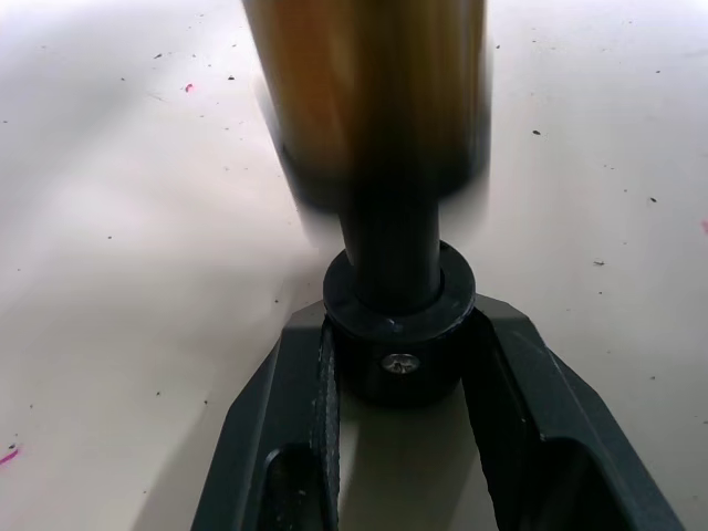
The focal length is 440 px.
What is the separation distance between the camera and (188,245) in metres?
0.120

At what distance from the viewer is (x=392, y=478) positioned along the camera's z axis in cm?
8.5

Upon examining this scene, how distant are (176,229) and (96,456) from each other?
0.201 ft

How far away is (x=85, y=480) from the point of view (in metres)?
0.085

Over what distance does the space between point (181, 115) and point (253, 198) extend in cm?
5.7

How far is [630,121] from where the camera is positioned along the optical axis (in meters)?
0.153

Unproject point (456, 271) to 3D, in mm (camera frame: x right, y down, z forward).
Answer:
(19, 1, 83)

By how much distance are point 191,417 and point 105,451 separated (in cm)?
1.8

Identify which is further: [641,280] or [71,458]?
[641,280]

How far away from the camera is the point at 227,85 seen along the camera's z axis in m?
0.172

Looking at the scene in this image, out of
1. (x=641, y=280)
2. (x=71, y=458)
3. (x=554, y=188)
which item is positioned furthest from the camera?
(x=554, y=188)

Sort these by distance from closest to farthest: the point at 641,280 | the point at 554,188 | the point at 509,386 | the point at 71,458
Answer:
the point at 509,386 < the point at 71,458 < the point at 641,280 < the point at 554,188

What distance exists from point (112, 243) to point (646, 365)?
138 mm

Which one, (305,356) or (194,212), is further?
(194,212)

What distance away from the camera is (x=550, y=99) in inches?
6.39

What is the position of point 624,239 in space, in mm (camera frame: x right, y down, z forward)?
(74, -7, 119)

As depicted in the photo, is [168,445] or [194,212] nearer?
[168,445]

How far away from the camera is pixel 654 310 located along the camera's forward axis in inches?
4.12

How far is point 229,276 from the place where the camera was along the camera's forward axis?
113 mm

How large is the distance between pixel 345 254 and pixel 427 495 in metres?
0.049

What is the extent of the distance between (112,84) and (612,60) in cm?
20.6

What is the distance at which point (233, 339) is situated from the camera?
10.2 centimetres

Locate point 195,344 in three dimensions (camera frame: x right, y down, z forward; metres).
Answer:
(-0.037, 0.019, 0.102)
